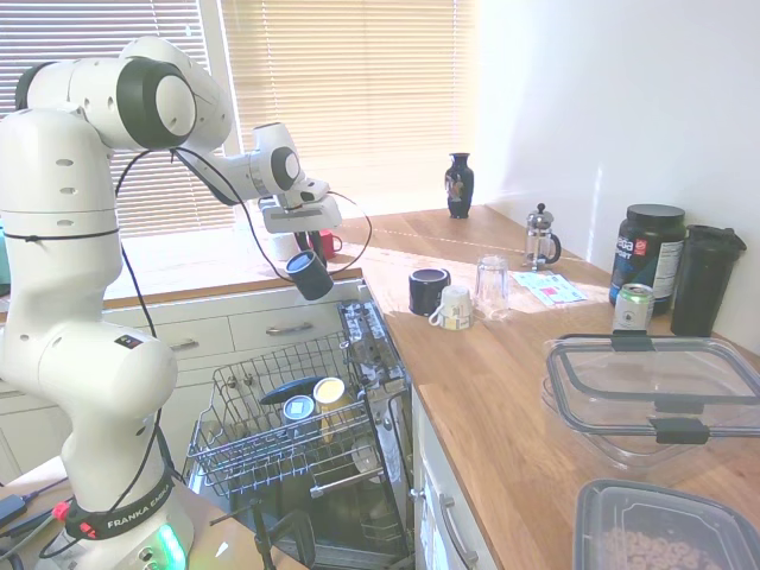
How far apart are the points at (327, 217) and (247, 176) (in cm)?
20.9
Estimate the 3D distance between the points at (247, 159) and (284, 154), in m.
0.07
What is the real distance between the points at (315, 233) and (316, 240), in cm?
2.3
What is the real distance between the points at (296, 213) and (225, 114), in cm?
38.2
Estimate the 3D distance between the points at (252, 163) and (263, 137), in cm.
7.6
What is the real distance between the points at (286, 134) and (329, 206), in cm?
17.8
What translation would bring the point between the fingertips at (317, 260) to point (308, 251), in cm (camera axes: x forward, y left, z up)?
-2.2, 2.1, 2.3
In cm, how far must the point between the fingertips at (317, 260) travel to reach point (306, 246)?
5.0
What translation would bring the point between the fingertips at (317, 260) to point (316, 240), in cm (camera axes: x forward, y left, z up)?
-4.6, -0.3, 4.7
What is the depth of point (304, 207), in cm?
106.6
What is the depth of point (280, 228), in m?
1.14
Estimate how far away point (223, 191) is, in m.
0.95
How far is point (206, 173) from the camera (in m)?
0.89
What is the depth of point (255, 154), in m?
0.94
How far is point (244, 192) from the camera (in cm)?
95.8
